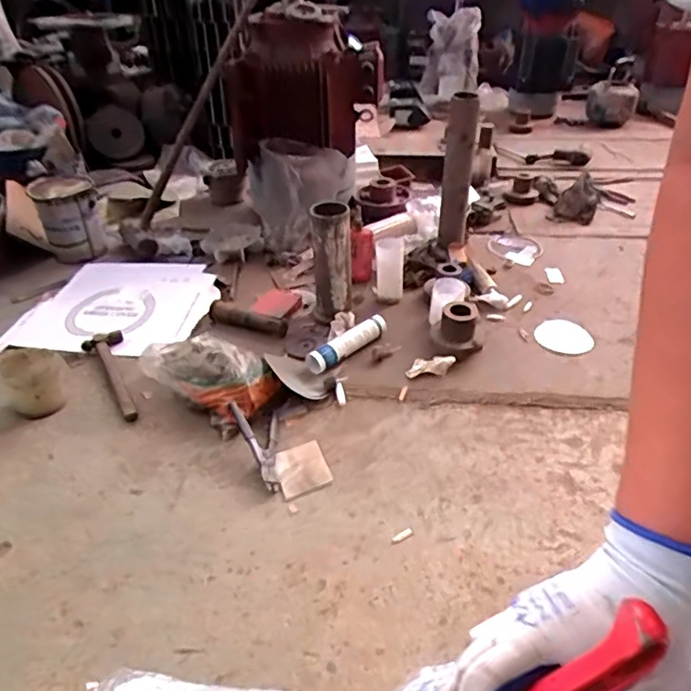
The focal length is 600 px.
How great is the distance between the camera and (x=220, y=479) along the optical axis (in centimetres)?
115.0

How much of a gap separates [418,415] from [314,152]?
105.0cm

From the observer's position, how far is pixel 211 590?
942 millimetres

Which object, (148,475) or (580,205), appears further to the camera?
(580,205)

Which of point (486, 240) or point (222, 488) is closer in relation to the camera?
point (222, 488)

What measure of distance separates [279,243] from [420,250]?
0.481m

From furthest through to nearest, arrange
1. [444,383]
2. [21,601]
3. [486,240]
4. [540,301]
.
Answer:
1. [486,240]
2. [540,301]
3. [444,383]
4. [21,601]

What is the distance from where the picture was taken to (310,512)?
107.0cm

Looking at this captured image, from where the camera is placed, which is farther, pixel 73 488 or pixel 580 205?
pixel 580 205

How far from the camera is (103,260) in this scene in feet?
6.982

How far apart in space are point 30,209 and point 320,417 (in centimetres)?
153.0

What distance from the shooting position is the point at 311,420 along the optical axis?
4.178 feet

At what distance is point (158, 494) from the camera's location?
3.691ft

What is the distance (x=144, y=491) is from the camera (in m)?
1.136

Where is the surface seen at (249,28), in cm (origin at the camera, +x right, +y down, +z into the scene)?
(-28.7, -94.9, 178.5)

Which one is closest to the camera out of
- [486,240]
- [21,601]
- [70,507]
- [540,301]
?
[21,601]

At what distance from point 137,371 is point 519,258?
1.185 meters

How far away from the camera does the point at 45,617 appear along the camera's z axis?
0.916 m

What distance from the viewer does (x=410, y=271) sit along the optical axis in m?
1.765

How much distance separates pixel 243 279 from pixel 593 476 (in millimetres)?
1101

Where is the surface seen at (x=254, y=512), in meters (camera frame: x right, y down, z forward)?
(-0.165, 0.302, 1.076)

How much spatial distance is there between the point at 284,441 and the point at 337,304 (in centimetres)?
47.2

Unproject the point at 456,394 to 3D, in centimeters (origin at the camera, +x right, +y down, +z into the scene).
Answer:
(24.5, 10.8, 131.8)
